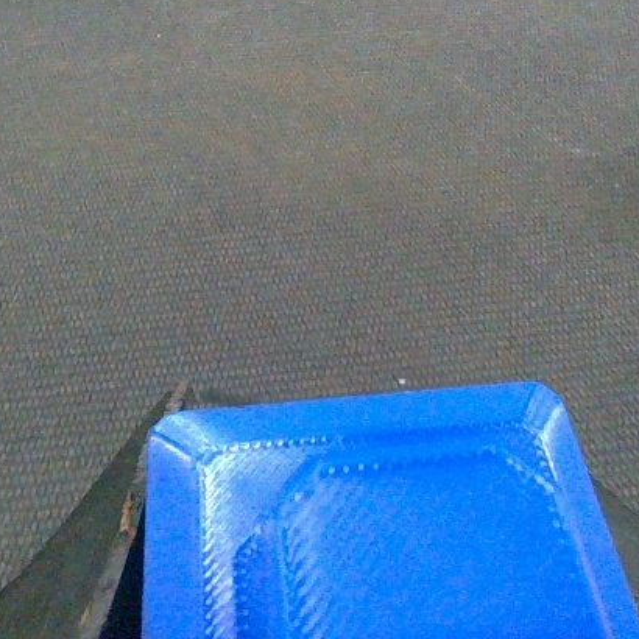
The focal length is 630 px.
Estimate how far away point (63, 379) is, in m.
0.15
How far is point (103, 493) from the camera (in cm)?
7.6
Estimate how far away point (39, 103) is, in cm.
20.4
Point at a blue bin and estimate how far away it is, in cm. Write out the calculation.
Location: (434, 513)
Edges: (147, 511), (600, 511)
Apparent size = 600 - 147 = 453 px
Physical size ≈ 4.6 cm
Distance = focal length · physical size / apparent size = 630 · 4.6 / 453 = 6.4 cm
